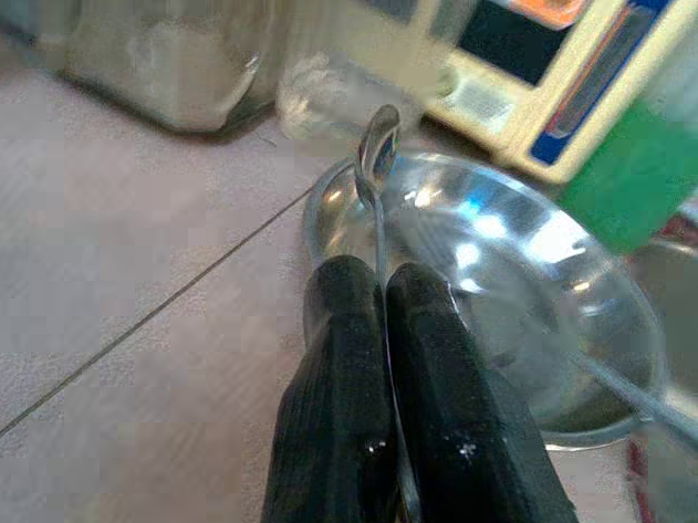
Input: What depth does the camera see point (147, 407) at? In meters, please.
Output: about 0.14 meters
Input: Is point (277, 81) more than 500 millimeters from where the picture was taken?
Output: no
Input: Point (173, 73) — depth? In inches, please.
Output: about 8 inches
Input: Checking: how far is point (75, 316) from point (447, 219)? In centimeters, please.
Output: about 17 centimeters
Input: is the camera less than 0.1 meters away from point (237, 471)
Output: no
